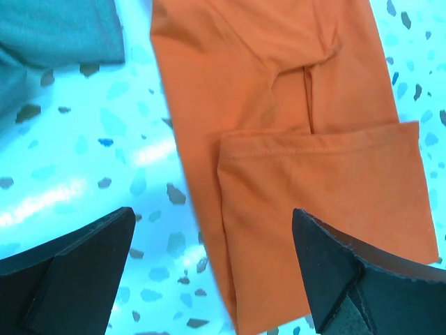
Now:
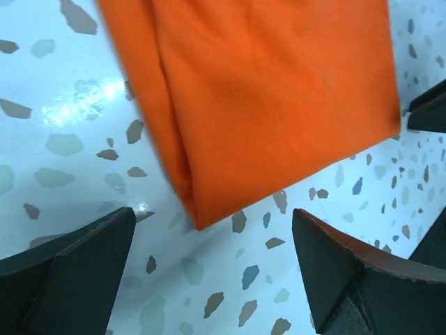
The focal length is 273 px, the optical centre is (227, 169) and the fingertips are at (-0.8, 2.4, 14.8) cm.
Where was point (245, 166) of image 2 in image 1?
[277, 297]
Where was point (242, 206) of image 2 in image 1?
[273, 327]
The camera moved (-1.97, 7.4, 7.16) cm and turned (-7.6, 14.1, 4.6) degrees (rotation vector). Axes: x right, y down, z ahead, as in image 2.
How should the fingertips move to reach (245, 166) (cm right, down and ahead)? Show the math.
Same point in image 1: (277, 297)
Lens distortion: small
Corrected for the turn = (277, 297) rotated by (7.6, -14.1, -4.6) degrees = (216, 252)
Shift in y = 252 - 166 = 86 px
Pixels from centre = 252 - 169 = 83 px
Depth = (focal length * move down - pixels from centre * move ahead) / shift = (273 * 7.4 - 83 * 7.16) / 86 = (2020.2 - 594.28) / 86 = 1425.92 / 86 = 16.6 cm
Right of the camera = (x - centre x) * depth / focal length = (245 - 227) * 16.6 / 273 = 1.1 cm
Down from the camera = (y - centre y) * depth / focal length = (166 - 169) * 16.6 / 273 = -0.2 cm
From the fingertips = (right, down, depth) - fingertips = (1.1, -0.2, 16.6) - (-0.8, 2.4, 14.8) = (1.9, -2.6, 1.8) cm
Between the fingers? no
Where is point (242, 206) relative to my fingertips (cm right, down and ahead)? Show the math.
Same point in image 1: (273, 327)
Lens distortion: small
Corrected for the turn = (273, 327) rotated by (7.6, -14.1, -4.6) degrees = (215, 279)
Shift in y = 279 - 206 = 73 px
Pixels from centre = 279 - 169 = 110 px
Depth = (focal length * move down - pixels from centre * move ahead) / shift = (273 * 7.4 - 110 * 7.16) / 73 = (2020.2 - 787.6) / 73 = 1232.6 / 73 = 16.9 cm
Right of the camera = (x - centre x) * depth / focal length = (242 - 227) * 16.9 / 273 = 0.9 cm
Down from the camera = (y - centre y) * depth / focal length = (206 - 169) * 16.9 / 273 = 2.3 cm
From the fingertips = (right, down, depth) - fingertips = (0.9, 2.3, 16.9) - (-0.8, 2.4, 14.8) = (1.7, -0.1, 2.1) cm
Between the fingers? maybe
